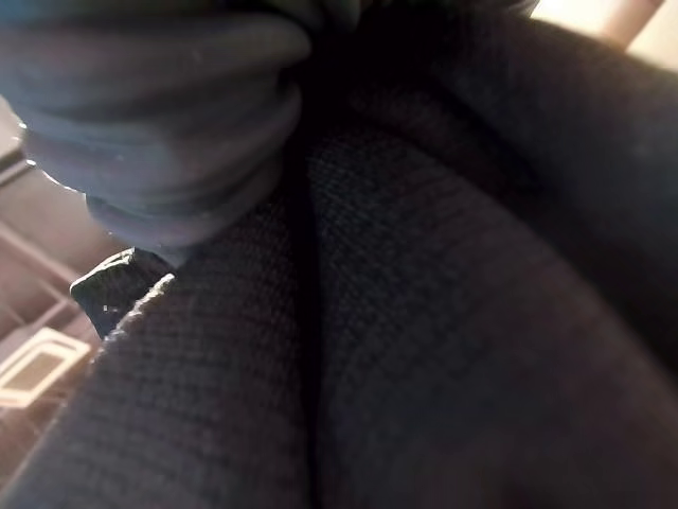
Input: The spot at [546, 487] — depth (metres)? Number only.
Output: 0.037
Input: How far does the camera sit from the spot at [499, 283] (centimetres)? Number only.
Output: 4.5
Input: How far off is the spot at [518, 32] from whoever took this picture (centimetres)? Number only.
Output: 5.4
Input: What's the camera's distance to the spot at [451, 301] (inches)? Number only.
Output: 1.8
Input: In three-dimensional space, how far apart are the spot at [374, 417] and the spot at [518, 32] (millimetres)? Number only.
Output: 64
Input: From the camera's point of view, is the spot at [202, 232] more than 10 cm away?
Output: no
